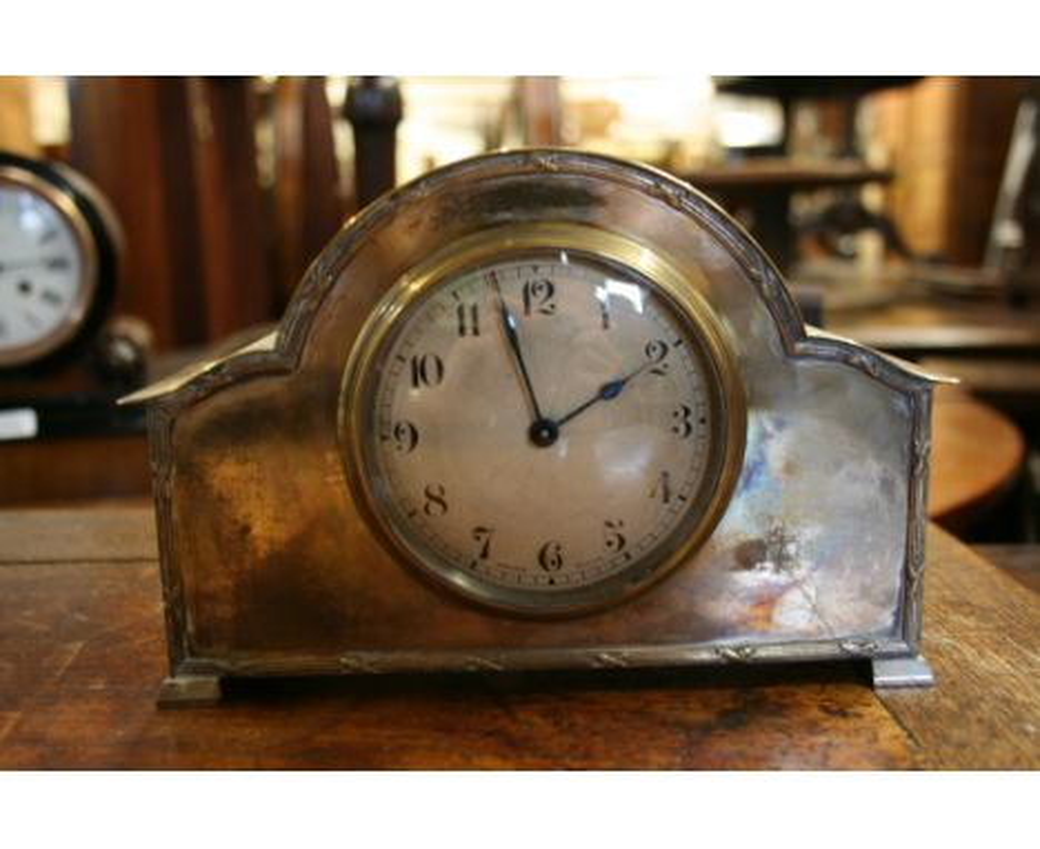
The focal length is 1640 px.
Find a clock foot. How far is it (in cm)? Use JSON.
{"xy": [190, 690], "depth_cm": 37.2}
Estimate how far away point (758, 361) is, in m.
0.366
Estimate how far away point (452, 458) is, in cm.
36.5
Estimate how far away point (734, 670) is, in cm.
38.5
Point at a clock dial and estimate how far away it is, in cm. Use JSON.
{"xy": [543, 432], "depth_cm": 36.2}
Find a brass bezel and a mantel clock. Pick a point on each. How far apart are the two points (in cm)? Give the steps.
Brass bezel: at (503, 250), depth: about 35.6 cm
Mantel clock: at (538, 452), depth: about 36.6 cm
Gap in the image plane: about 4.5 cm
Depth gap = 36.6 - 35.6 = 1.0 cm
Distance = sqrt(gap in the image plane^2 + depth gap^2) = sqrt(4.5^2 + 1.0^2) = 4.6 cm
